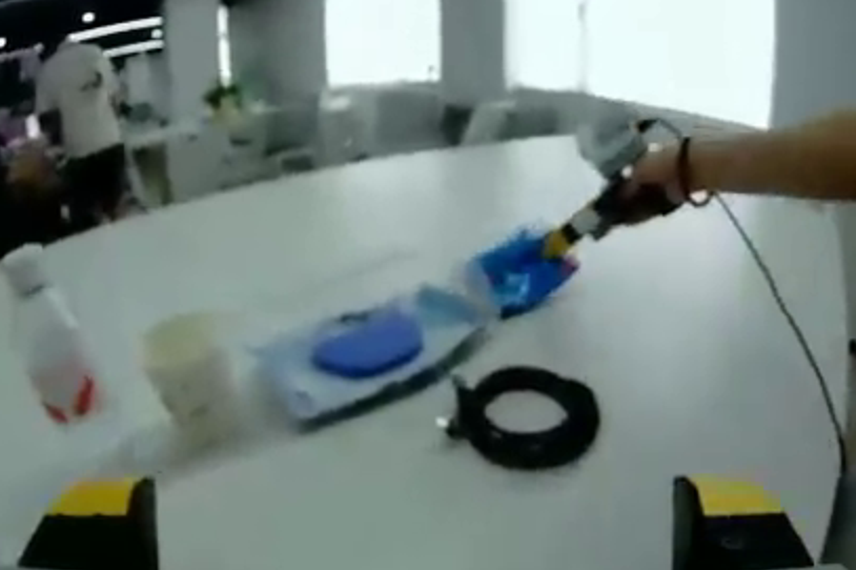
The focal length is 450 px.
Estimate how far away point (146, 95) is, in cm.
433.8
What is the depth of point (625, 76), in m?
2.064
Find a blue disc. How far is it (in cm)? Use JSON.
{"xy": [367, 345], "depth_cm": 39.2}
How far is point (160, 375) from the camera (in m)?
0.257
